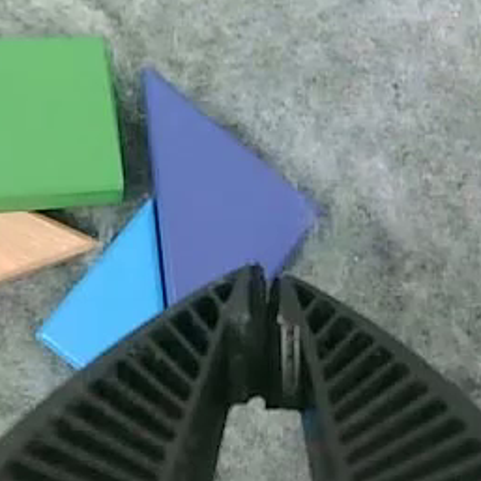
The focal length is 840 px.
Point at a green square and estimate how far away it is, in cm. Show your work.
Location: (19, 109)
Edges: (21, 38), (25, 208)
Size in pixels = sqrt((25 - 21)^2 + (208 - 38)^2) = 170 px
Physical size: about 3.5 cm
Distance = focal length * physical size / size in pixels = 840 * 3.5 / 170 = 17.3 cm
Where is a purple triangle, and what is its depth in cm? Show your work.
Location: (231, 216)
Edges: (153, 187), (280, 174)
Size in pixels = sqrt((280 - 153)^2 + (187 - 174)^2) = 128 px
Physical size: about 2.6 cm
Distance = focal length * physical size / size in pixels = 840 * 2.6 / 128 = 17.1 cm
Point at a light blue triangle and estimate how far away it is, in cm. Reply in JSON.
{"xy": [115, 300], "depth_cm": 16.4}
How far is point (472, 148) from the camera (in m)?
0.193
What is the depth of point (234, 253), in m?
0.170
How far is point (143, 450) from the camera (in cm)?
9.6
